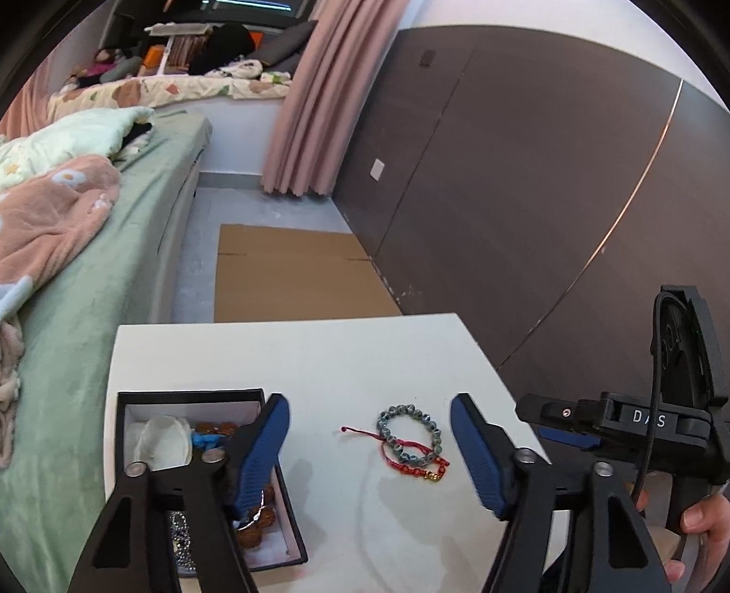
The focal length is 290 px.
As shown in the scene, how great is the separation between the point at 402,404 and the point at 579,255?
0.555 meters

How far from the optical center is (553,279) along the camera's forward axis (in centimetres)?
58.6

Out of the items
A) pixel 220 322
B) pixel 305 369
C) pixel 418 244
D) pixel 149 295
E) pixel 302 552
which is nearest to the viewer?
pixel 302 552

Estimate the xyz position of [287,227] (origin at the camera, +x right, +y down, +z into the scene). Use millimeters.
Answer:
(-367, -333, 1321)

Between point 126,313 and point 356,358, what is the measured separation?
287 millimetres

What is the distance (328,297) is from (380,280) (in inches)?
11.44

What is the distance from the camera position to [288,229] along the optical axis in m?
1.309

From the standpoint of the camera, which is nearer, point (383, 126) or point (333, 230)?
point (383, 126)

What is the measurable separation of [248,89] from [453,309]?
1425 millimetres

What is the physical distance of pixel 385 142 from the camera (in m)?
1.213

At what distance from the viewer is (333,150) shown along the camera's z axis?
4.686 feet

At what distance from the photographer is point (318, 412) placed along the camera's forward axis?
0.773 feet

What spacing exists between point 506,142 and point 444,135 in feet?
0.916

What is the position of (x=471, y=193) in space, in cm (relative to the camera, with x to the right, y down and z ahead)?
(32.4, -32.1, 81.0)

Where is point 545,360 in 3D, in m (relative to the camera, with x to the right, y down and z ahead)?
(0.440, 0.147, 0.593)

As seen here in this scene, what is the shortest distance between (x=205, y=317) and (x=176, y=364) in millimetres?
649

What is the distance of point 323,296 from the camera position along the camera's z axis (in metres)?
1.029

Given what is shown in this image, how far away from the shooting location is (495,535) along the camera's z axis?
7.07 inches

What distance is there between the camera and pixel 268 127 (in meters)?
1.313

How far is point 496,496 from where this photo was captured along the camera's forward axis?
0.059 metres

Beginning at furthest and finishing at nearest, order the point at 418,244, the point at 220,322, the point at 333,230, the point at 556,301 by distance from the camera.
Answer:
the point at 333,230 > the point at 418,244 > the point at 220,322 > the point at 556,301

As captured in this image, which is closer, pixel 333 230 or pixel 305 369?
pixel 305 369

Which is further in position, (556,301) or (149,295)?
(556,301)
